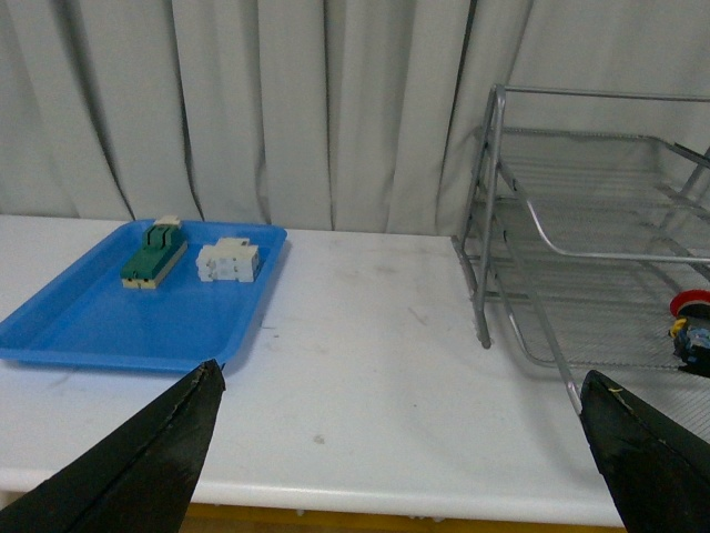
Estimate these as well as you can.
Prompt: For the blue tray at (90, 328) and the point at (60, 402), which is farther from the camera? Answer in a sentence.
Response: Between the blue tray at (90, 328) and the point at (60, 402), the one lying at greater depth is the blue tray at (90, 328).

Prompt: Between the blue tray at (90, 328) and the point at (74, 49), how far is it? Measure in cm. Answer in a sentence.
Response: From the point at (74, 49) to the blue tray at (90, 328) it is 39.6 cm.

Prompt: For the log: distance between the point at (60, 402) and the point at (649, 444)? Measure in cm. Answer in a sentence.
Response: The real-world distance between the point at (60, 402) and the point at (649, 444) is approximately 49.5 cm.

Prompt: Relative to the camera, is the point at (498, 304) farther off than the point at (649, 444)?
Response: Yes.

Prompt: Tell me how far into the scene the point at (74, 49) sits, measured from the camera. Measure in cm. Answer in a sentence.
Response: Measured from the camera, the point at (74, 49) is 61.4 cm away.

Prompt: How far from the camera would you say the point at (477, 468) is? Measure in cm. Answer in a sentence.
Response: The camera is separated from the point at (477, 468) by 37.7 cm.

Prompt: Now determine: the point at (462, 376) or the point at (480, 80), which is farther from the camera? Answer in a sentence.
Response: Of the point at (462, 376) and the point at (480, 80), the one with the larger depth is the point at (480, 80).

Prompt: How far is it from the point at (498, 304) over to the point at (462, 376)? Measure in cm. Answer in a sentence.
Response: distance from the point at (498, 304) to the point at (462, 376) is roughly 15.2 cm

